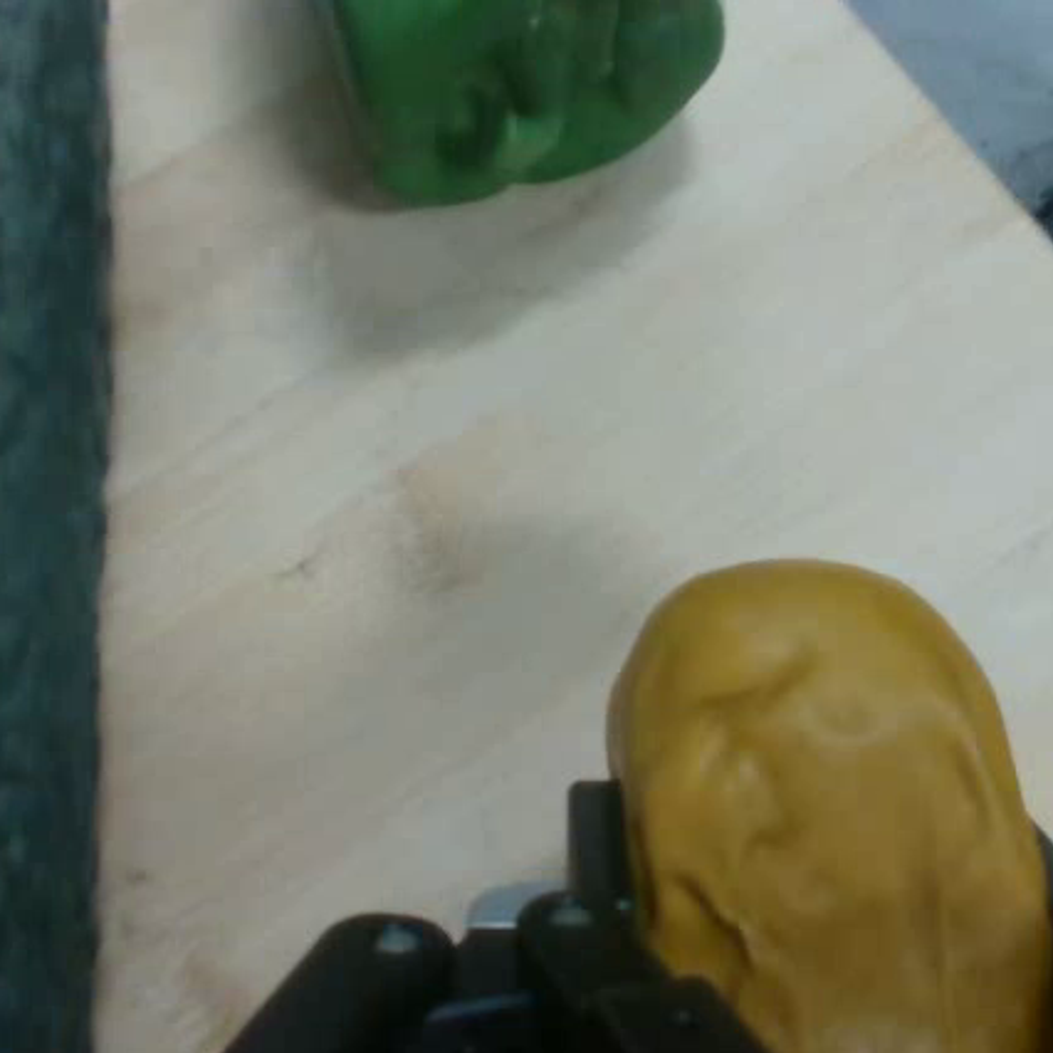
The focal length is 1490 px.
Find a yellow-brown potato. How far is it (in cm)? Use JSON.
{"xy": [834, 824], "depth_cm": 14.6}
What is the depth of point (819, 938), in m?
0.14
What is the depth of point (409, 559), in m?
0.26
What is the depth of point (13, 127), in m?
0.26
